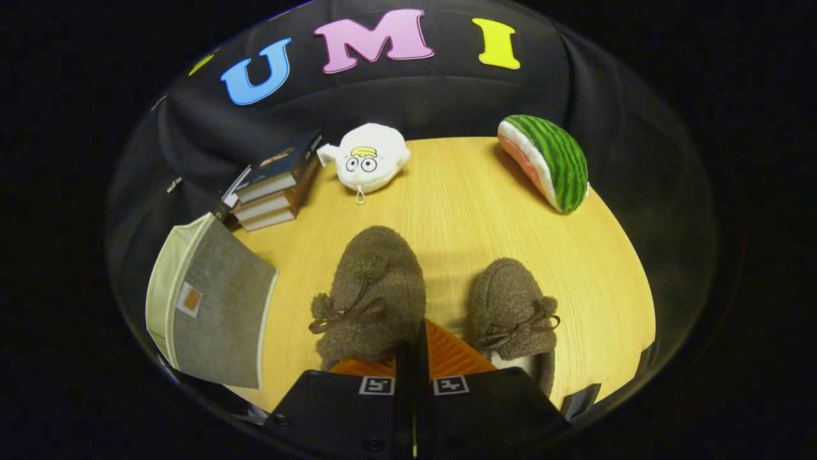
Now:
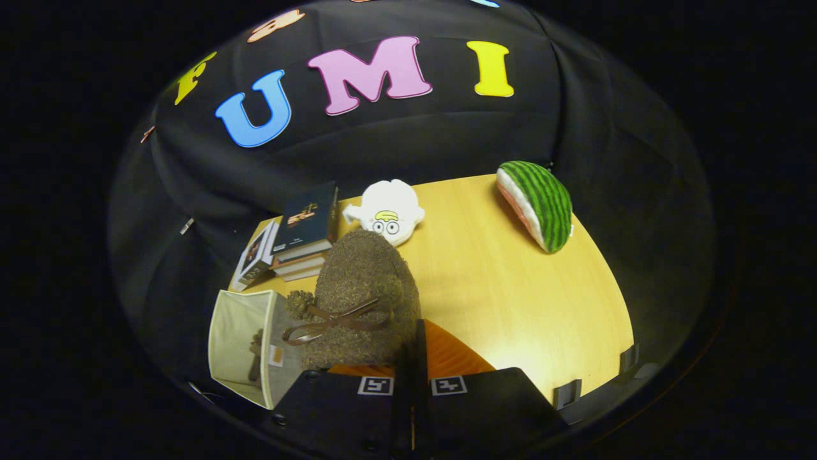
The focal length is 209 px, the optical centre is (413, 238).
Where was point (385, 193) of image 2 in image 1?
[369, 135]
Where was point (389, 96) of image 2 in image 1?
[388, 57]
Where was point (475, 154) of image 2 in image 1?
[477, 119]
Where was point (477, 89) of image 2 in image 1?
[482, 58]
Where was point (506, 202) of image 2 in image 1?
[508, 157]
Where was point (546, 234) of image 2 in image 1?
[558, 185]
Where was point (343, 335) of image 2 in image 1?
on the gripper
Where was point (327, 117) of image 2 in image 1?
[323, 76]
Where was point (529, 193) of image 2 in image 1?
[535, 138]
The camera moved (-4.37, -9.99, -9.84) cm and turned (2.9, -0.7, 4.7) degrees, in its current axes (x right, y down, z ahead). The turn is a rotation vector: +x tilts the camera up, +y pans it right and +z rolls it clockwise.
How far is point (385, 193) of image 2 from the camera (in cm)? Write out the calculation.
In image 1: (369, 135)
Lens distortion: too large to triangulate
Estimated depth ≈ 50.1 cm
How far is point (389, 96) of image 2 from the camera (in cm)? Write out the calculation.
In image 1: (388, 57)
Lens distortion: too large to triangulate
Estimated depth ≈ 52.8 cm
